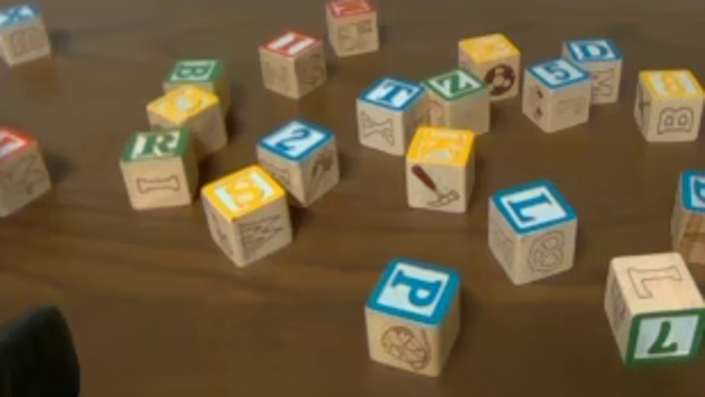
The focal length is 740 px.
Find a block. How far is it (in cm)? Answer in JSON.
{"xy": [411, 313], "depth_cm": 28.0}
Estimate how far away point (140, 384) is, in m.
0.29
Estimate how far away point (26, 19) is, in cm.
51.4
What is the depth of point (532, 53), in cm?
52.7
